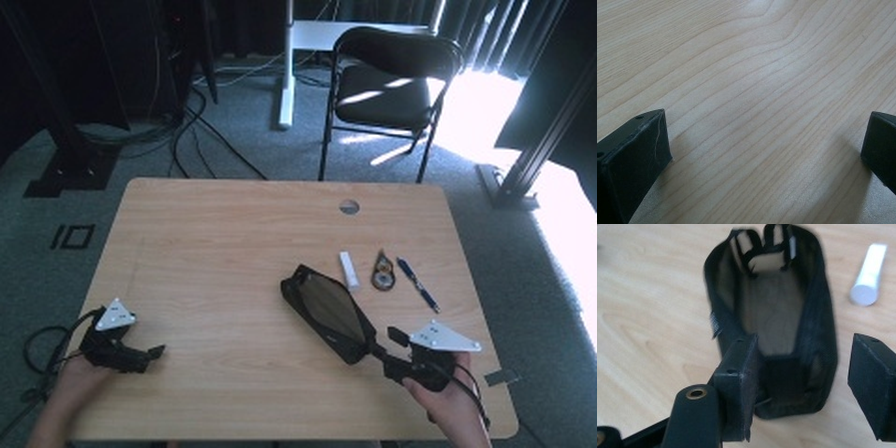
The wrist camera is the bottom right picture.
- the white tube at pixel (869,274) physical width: 2 centimetres
